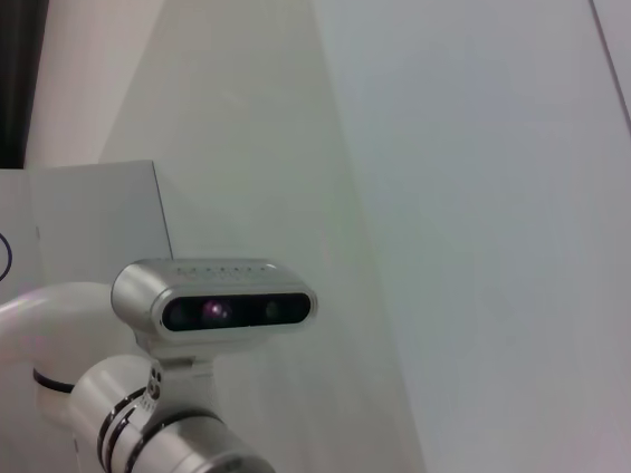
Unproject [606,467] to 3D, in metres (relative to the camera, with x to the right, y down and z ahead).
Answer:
(0.257, 0.204, 0.593)

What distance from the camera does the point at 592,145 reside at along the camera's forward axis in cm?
57.0

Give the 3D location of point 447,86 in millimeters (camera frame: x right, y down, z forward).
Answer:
(142, -162, 731)

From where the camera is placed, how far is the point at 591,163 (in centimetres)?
57.3

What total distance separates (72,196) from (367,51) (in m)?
1.35

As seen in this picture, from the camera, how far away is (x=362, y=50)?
0.88 m

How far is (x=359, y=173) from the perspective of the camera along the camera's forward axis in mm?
916

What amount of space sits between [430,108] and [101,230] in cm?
141.3

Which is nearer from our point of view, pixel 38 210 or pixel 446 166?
pixel 446 166

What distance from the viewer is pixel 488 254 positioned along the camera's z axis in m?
0.70

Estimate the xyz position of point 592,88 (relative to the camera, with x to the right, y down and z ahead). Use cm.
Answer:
(23.0, -12.3, 56.4)

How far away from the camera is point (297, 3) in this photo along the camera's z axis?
1.03 m

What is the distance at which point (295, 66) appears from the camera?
106.1cm

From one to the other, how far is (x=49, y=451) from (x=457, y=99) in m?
1.53

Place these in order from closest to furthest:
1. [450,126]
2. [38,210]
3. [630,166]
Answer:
[630,166]
[450,126]
[38,210]

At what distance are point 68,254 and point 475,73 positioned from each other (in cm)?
156.3

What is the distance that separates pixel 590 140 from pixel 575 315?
0.16 metres

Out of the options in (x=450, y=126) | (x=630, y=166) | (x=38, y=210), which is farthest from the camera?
(x=38, y=210)

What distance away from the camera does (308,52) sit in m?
1.01

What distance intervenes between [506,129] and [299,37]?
1.558 feet

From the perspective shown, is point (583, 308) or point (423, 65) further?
point (423, 65)

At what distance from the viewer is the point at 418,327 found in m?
0.83
